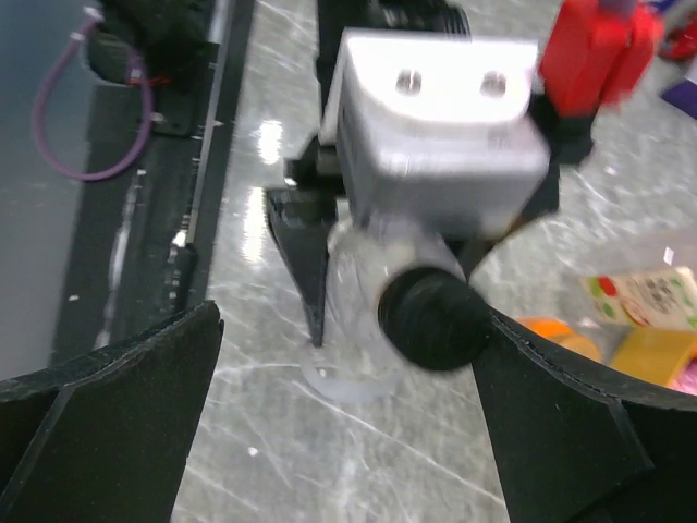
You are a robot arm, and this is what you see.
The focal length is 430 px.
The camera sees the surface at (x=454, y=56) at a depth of 3.8 inches.
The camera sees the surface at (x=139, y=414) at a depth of 3.8 inches.
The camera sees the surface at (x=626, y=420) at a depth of 2.4 inches.
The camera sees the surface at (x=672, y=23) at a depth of 20.2 inches.
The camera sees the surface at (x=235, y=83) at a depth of 19.3 inches.
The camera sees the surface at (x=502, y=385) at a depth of 4.4 inches.
